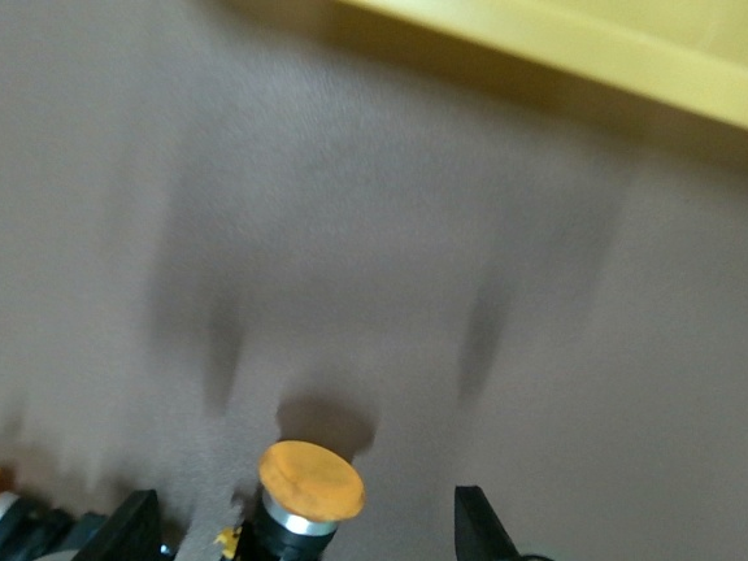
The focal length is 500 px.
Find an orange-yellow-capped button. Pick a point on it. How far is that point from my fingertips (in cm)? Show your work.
Where the fingertips would meet: at (307, 496), depth ≈ 16.4 cm
Orange-yellow-capped button: at (309, 483), depth ≈ 16.5 cm
Forward = object depth - fingertip depth = 16.5 - 16.4 = 0.1 cm
Right of the fingertips ≈ 0.1 cm
Down from the fingertips ≈ -0.4 cm
Total distance = √(forward² + right² + down²) = √(0.1² + 0.1² + (-0.4)²) = 0.4 cm
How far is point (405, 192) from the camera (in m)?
0.173
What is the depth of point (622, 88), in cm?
14.4
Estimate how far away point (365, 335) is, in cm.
18.3
